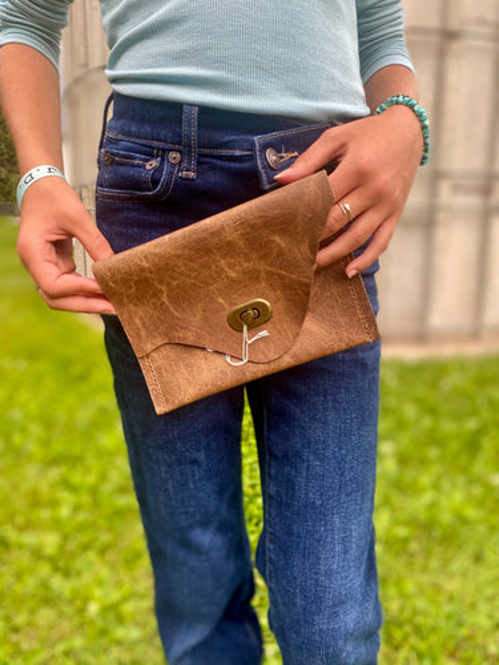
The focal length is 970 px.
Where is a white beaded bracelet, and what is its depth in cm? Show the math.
Position in the image: (33, 178)
Endpoints: (17, 192), (55, 166)
Size in the image = √((55 − 17)² + (192 − 166)²) = 46 px
Actual size ≈ 4.3 cm
Depth = focal length × actual size ÷ size in the image = 970 × 4.3 ÷ 46 = 90.7 cm
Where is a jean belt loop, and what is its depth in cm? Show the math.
Position in the image: (189, 141)
Endpoints: (189, 105), (189, 178)
Size in the image = 178 − 105 = 73 px
Actual size ≈ 6.9 cm
Depth = focal length × actual size ÷ size in the image = 970 × 6.9 ÷ 73 = 91.7 cm
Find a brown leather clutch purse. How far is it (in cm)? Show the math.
Position in the image: (237, 297)
Endpoints: (128, 331), (346, 260)
Size in the image = √((346 − 128)² + (331 − 260)²) = 229 px
Actual size ≈ 21.8 cm
Depth = focal length × actual size ÷ size in the image = 970 × 21.8 ÷ 229 = 92.3 cm
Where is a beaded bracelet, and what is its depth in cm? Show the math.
Position in the image: (418, 116)
Endpoints: (394, 96), (429, 158)
Size in the image = √((429 − 394)² + (158 − 96)²) = 71 px
Actual size ≈ 6.8 cm
Depth = focal length × actual size ÷ size in the image = 970 × 6.8 ÷ 71 = 92.9 cm
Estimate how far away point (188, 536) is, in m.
1.077
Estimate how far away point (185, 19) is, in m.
0.905
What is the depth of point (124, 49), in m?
0.949
